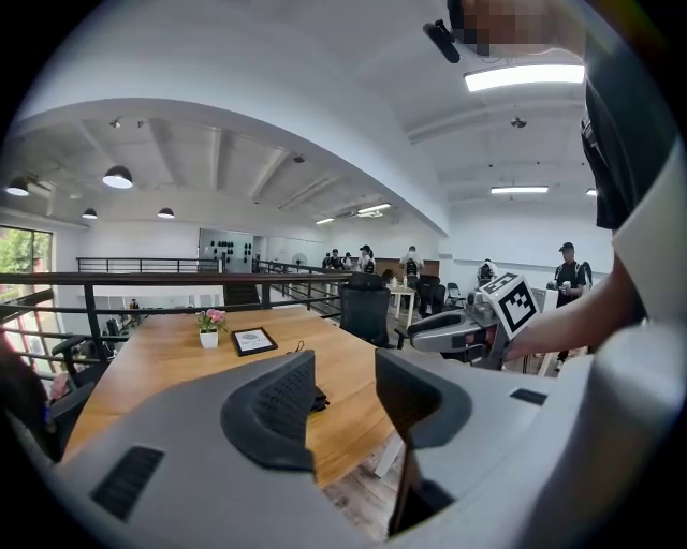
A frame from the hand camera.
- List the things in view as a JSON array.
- ["gripper jaws", "wooden table", "potted flowers", "black-framed item", "black office chair", "railings", "handheld gripper with a black-and-white marker", "people", "ceiling lights", "window"]
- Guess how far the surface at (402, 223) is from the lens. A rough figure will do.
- ~5.0 m
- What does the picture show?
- A fisheye view past two gripper jaws shows a wooden table with a small potted plant and a framed item, in a large white room with railings and several people in the background.
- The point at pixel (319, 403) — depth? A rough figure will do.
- ~0.3 m
